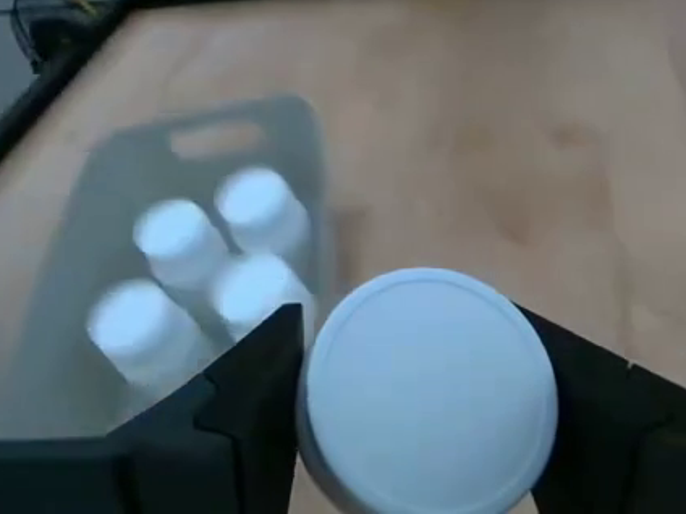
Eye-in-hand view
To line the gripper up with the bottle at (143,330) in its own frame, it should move 9.5 centimeters left and 6.0 centimeters down.
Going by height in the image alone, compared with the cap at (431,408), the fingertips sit higher.
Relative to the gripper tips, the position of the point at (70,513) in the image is lower.
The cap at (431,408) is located 3.9 centimeters from the end effector's fingertips.
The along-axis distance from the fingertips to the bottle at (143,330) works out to 9.6 centimeters.
